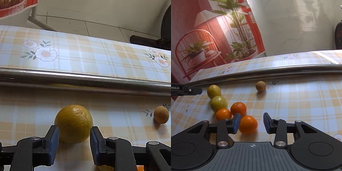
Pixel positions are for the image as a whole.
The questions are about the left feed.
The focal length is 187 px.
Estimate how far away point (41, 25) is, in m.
1.165
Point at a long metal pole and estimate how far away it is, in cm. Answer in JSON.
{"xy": [51, 79], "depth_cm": 25.5}
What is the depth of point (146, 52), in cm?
41.5
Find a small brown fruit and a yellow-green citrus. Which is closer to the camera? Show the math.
Small brown fruit: at (161, 114), depth ≈ 26.8 cm
Yellow-green citrus: at (74, 123), depth ≈ 20.1 cm
Compare the depths: 20.1 < 26.8
Closer to the camera: yellow-green citrus
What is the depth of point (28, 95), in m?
0.257
